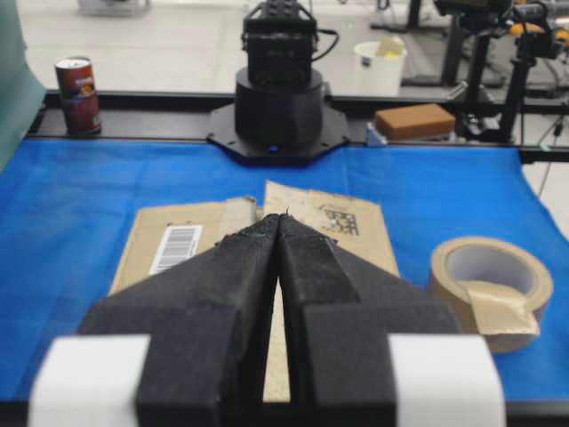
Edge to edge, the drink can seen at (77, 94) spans 5 centimeters.
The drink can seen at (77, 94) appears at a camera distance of 82 centimeters.
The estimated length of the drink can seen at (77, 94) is 12 centimeters.
